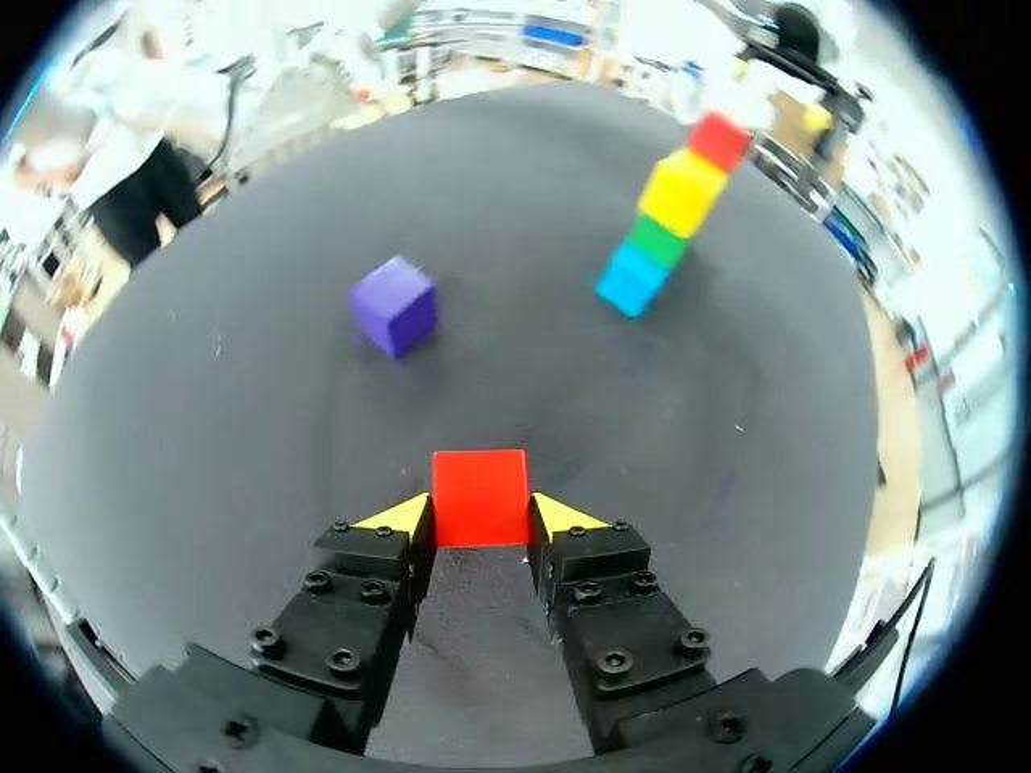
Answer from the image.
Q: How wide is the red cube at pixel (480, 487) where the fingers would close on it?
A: My estimate is 30 mm.
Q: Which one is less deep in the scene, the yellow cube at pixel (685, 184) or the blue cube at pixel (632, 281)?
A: The yellow cube, by the look of it.
